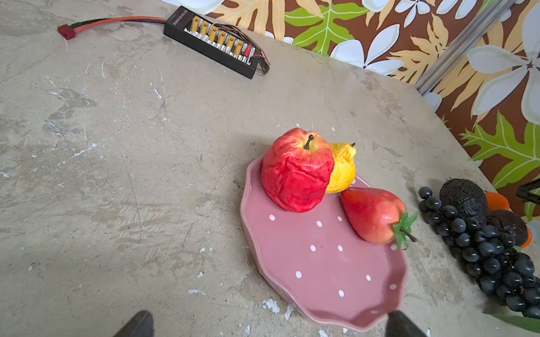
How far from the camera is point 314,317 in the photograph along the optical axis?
22.5 cm

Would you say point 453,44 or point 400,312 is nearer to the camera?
point 400,312

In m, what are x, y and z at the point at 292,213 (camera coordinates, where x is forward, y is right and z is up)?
(0.297, 0.024, -0.044)

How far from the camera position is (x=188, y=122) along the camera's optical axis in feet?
1.056

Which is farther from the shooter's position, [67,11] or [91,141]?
[67,11]

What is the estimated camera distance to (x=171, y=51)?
0.386 metres

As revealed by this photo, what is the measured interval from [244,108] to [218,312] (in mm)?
246

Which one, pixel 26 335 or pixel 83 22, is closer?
pixel 26 335

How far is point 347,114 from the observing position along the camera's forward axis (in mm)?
510

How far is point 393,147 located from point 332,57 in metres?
0.286

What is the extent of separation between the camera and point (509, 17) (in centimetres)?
67.4

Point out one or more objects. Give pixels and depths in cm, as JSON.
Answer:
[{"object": "bowl", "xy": [322, 268], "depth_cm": 27.4}]

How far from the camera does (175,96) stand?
337 mm

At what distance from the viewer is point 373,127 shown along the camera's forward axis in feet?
1.711

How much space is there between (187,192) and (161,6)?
324 millimetres

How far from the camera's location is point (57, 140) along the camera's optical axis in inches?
9.51

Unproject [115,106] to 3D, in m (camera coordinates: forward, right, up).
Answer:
(0.290, -0.158, 0.059)

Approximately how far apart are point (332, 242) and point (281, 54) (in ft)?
1.198
